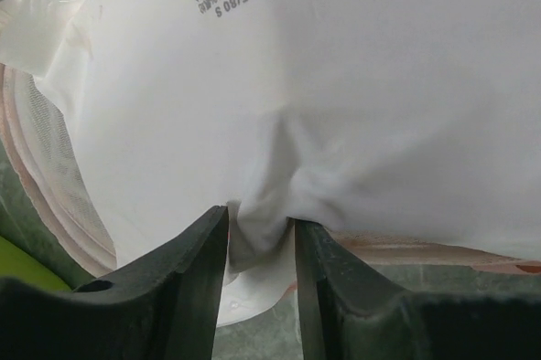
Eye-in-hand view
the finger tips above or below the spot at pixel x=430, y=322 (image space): Above
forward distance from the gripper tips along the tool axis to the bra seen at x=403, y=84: 0.9 cm
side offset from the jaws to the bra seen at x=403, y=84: Right 4.2 cm
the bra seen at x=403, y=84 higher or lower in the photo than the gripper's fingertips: Higher
